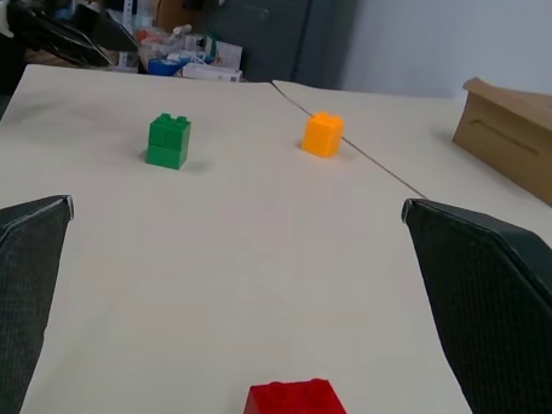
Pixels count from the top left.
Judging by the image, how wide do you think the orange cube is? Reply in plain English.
Probably around 3.8 cm.
